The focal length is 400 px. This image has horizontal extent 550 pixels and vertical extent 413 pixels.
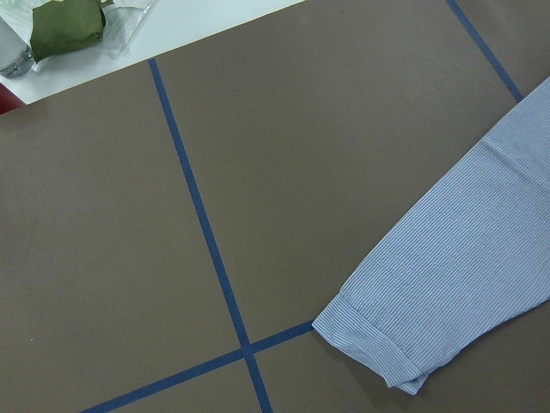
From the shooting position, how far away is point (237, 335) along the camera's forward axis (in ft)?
1.35

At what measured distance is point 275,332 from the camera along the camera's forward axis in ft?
1.35

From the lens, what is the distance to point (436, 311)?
1.308 feet

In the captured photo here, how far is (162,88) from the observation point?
1.706 ft

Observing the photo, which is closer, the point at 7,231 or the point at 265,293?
the point at 265,293

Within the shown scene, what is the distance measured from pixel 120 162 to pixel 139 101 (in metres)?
0.09

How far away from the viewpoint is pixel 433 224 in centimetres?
42.9

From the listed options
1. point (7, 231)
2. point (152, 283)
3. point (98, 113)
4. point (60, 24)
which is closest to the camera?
point (152, 283)

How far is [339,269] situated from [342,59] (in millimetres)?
269

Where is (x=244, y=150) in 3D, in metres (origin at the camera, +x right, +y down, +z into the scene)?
(-0.037, -0.071, 0.481)

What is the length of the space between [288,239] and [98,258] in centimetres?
21.6

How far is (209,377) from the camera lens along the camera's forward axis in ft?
1.32

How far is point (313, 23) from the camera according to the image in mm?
532

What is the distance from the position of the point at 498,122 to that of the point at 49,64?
67.7cm

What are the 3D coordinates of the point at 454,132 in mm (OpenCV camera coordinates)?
(208, -89, 465)

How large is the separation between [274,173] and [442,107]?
0.704 ft

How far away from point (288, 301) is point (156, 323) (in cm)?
14.1

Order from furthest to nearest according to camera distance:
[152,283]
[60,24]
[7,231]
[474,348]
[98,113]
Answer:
[60,24] > [98,113] > [7,231] > [152,283] > [474,348]

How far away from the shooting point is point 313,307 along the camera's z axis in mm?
415

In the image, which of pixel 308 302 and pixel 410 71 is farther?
pixel 410 71

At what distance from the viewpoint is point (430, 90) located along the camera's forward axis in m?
0.48

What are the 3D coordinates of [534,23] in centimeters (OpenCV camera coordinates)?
(32.8, -23.5, 50.3)

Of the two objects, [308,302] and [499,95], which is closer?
[308,302]
